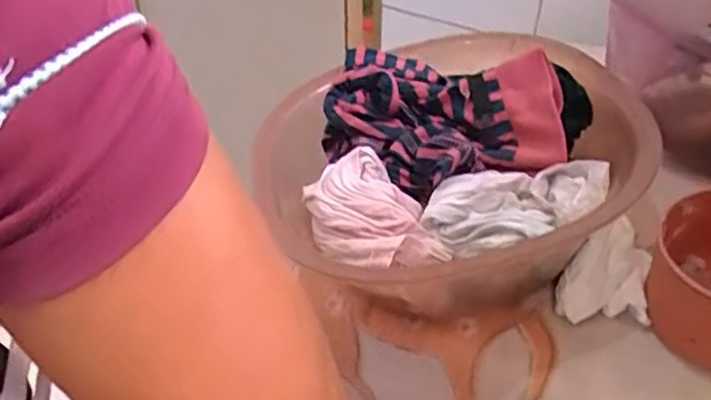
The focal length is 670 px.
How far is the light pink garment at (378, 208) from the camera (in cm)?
49.3
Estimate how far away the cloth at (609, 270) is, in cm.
48.9
